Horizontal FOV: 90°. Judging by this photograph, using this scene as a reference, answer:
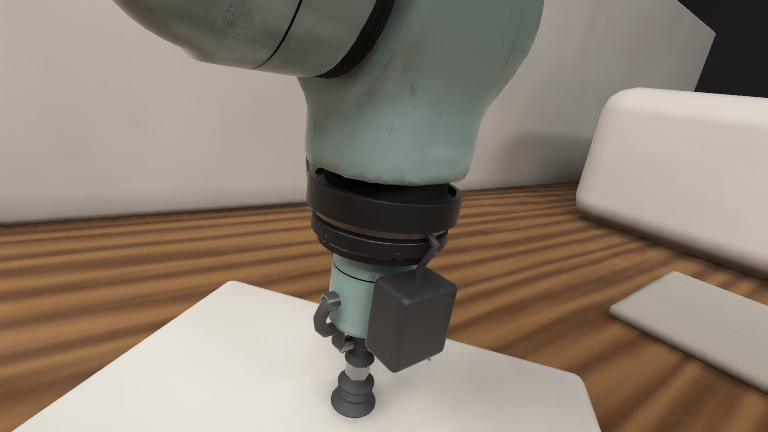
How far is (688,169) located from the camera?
641 millimetres

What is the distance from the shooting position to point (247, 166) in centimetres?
55.1

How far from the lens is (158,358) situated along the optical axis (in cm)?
22.2

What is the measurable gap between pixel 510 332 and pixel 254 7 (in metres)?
0.351

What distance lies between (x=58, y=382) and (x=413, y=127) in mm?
272

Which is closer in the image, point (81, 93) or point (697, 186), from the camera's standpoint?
point (81, 93)

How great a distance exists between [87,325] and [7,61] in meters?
0.283

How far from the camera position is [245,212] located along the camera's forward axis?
56.2 cm

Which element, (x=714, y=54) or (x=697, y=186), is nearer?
(x=697, y=186)

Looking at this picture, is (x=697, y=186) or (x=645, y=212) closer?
(x=697, y=186)

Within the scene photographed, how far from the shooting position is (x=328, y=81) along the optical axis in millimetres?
135

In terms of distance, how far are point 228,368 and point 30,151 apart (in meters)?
0.369

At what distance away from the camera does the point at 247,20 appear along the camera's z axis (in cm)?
8.8

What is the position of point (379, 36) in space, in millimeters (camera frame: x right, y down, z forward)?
(-1, -53, 112)

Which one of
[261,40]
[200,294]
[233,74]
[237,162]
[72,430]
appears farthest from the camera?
[237,162]

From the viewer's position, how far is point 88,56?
1.332ft

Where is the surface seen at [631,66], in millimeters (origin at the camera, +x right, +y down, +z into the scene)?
(763, -461, 1184)

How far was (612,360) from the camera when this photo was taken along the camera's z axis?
1.129 feet

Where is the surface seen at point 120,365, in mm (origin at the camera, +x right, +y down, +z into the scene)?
(-146, 83, 213)

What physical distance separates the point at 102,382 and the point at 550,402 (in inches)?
9.91

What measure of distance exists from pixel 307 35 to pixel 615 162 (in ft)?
2.550

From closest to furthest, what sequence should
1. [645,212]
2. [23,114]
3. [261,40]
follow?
[261,40]
[23,114]
[645,212]

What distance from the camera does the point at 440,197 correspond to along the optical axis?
160mm
